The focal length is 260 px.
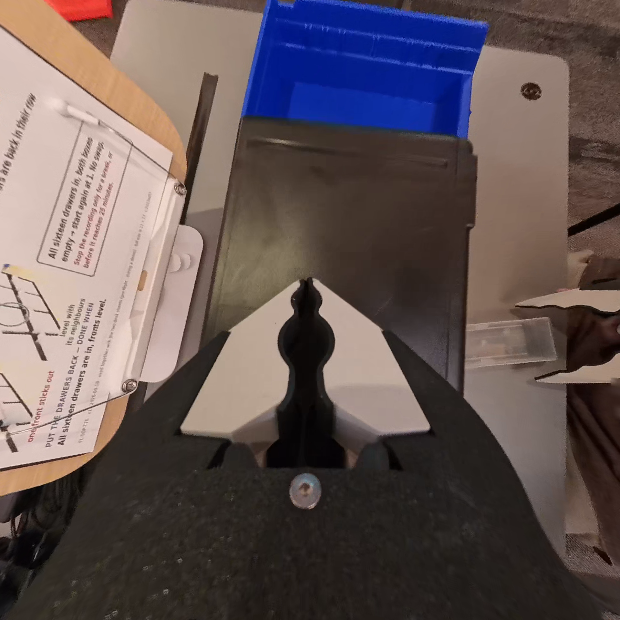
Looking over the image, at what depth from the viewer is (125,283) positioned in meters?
0.231

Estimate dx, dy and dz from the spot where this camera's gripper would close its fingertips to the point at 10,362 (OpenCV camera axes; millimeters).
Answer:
(-204, 50, 25)

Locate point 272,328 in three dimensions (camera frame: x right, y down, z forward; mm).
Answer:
(-14, 7, 98)

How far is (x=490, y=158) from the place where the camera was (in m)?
0.413

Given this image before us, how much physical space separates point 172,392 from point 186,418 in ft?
0.035

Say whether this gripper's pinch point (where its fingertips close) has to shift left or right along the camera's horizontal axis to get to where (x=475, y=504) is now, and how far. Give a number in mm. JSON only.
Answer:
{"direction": "right", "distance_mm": 32}

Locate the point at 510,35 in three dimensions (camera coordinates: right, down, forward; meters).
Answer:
(0.926, -1.270, 1.205)

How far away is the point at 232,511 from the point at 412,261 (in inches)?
6.06

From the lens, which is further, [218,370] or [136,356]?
[136,356]

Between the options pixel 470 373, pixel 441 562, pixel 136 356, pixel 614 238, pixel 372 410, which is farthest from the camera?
pixel 614 238

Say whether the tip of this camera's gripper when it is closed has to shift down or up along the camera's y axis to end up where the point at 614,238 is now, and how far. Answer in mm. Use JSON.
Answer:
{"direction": "up", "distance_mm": 283}

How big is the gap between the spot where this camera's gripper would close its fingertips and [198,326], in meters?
0.272

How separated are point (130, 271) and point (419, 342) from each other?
24.5 centimetres

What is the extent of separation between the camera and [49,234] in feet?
0.624

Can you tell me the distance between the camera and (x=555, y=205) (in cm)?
40.3

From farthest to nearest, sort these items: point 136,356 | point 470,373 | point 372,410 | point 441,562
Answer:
1. point 470,373
2. point 136,356
3. point 372,410
4. point 441,562

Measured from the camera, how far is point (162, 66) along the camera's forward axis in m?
0.424

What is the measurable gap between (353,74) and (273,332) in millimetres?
483

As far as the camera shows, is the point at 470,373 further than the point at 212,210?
No

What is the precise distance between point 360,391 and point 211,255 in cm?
36.5

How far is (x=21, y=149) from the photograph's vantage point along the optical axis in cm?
17.6

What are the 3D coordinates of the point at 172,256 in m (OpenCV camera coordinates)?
(-0.196, -0.077, 0.373)

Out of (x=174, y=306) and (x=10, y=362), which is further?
(x=174, y=306)

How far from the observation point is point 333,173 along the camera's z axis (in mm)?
170

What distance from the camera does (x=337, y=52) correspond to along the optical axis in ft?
1.225

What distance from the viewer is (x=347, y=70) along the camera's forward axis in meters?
0.393

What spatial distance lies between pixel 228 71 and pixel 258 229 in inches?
17.37
